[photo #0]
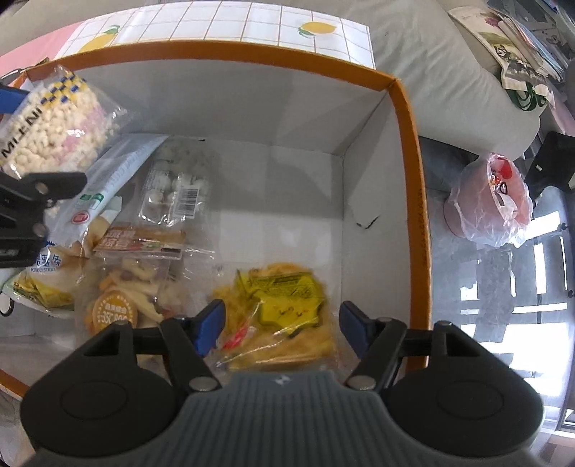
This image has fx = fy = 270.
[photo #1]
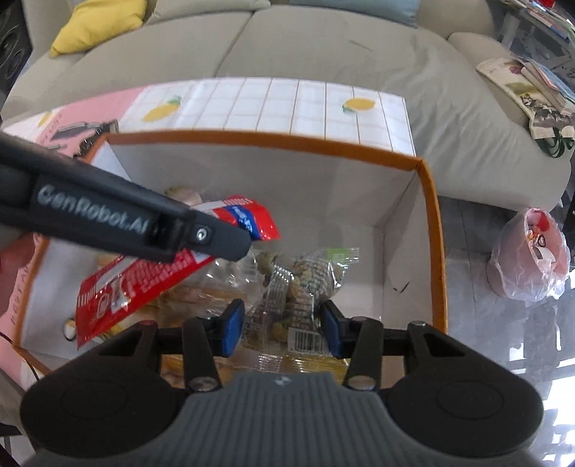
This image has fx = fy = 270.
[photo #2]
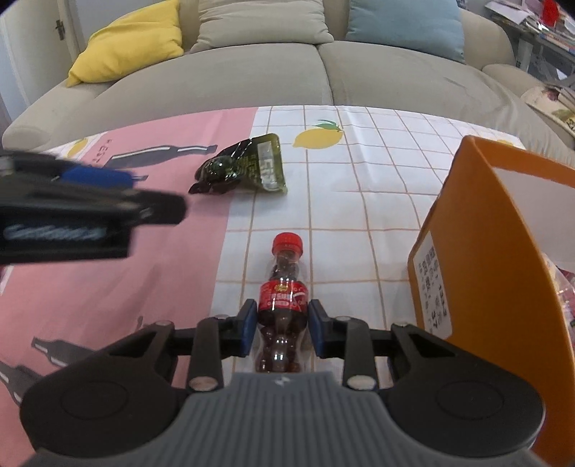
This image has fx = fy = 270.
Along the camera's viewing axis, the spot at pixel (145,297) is 0.189m out.
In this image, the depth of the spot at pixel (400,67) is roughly 0.508m.
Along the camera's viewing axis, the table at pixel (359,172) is 0.267m out.
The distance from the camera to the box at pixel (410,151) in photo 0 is 0.139m.
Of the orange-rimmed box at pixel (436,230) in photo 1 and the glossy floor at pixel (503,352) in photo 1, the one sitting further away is the glossy floor.
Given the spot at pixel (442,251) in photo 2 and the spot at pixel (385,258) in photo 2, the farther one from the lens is the spot at pixel (385,258) in photo 2.
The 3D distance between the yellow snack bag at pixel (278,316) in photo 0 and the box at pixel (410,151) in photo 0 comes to 0.134m.
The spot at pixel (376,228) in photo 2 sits 0.220m from the camera.
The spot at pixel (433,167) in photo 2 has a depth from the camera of 0.274m.
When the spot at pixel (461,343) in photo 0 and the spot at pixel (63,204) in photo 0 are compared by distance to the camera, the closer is the spot at pixel (461,343) in photo 0.
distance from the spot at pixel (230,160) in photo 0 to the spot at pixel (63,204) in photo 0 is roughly 0.149m
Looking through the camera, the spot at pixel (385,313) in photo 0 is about 0.147m away.
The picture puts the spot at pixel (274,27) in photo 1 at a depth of 0.549m.
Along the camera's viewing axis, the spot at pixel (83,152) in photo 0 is 0.122m out.
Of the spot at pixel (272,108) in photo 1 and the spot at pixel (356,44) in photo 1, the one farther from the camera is the spot at pixel (356,44) in photo 1.
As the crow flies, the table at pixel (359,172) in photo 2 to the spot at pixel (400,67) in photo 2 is 0.475m.
